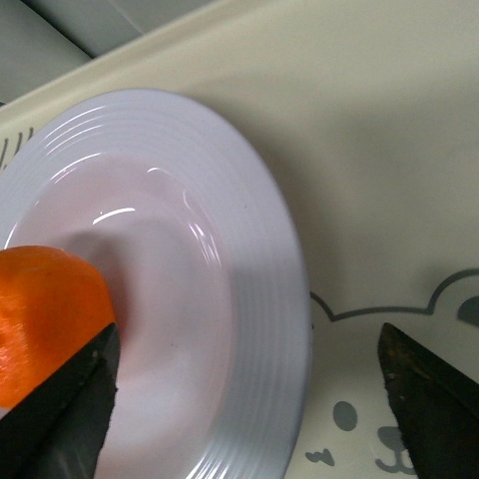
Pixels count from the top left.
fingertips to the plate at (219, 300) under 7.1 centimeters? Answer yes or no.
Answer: no
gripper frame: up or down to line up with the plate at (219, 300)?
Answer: down
